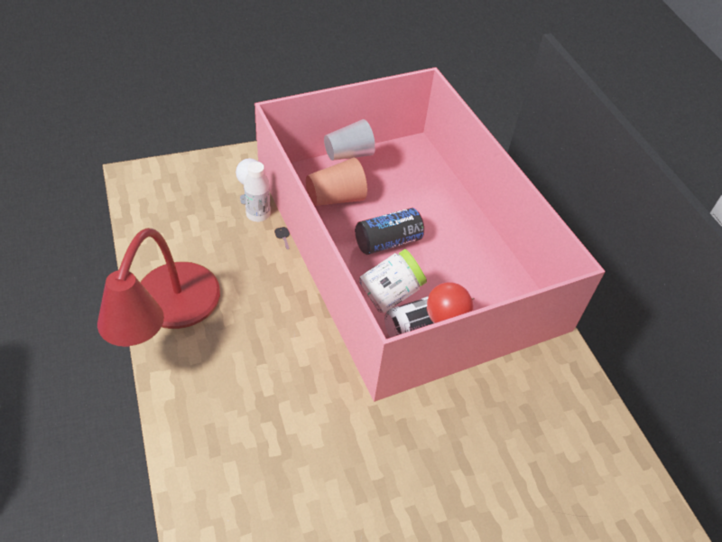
From the viewpoint of this photo, the cup located at (350,142) is 4.5 feet away.
Measured from the camera, the jar located at (393,281) is 3.8 feet away.
The camera depth at the bottle located at (256,192) is 4.4 feet.
The range from the camera to the point at (515,136) is 5.9 feet.
The point at (370,343) appears at a camera distance of 3.5 feet.
Looking at the point at (414,211) and the point at (390,275), what sits nearer the lens is the point at (390,275).
The distance between the lens and the point at (547,222) is 4.1 feet.
The cup located at (350,142) and the bottle located at (256,192) sit about 0.7 feet from each other.
